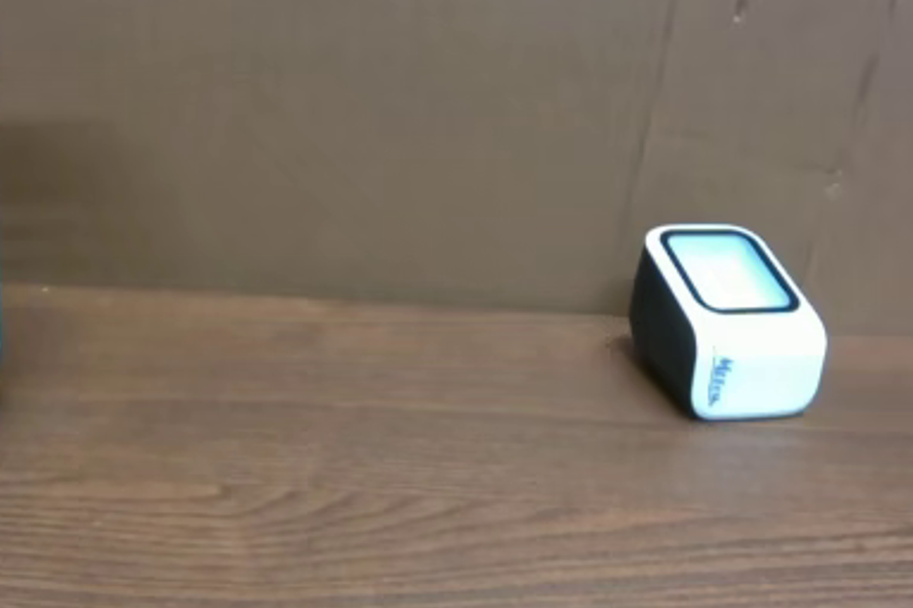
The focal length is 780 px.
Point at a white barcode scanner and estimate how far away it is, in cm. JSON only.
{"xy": [730, 339], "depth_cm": 46.4}
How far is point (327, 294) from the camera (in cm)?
63.8
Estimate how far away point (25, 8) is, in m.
0.55
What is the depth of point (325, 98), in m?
0.57
